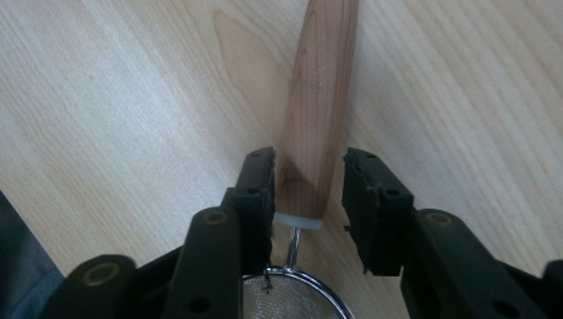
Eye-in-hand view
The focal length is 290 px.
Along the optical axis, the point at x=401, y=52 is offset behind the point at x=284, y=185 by 3 centimetres.
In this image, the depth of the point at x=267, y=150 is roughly 10 centimetres.
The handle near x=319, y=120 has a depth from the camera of 10 centimetres.
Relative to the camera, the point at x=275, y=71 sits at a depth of 13 centimetres.
